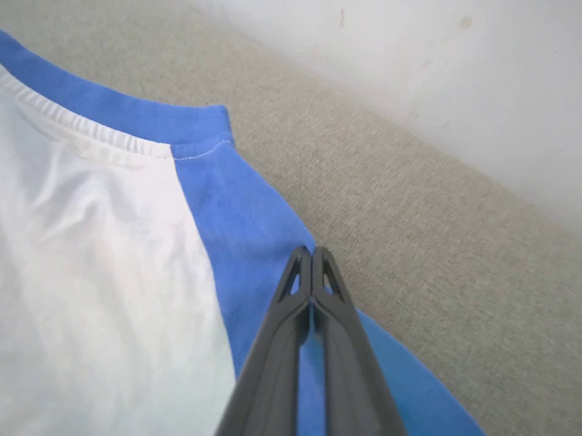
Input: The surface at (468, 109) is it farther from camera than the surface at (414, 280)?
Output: Yes.
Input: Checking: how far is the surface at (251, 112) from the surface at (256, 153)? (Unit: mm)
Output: 43mm.
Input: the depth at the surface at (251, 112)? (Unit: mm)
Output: 238mm.
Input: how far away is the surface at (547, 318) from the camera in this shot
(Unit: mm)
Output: 174mm.
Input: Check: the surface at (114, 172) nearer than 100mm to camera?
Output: No.
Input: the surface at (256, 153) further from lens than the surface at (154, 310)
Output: Yes.
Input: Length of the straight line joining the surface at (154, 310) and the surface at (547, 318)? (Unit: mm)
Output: 230mm.
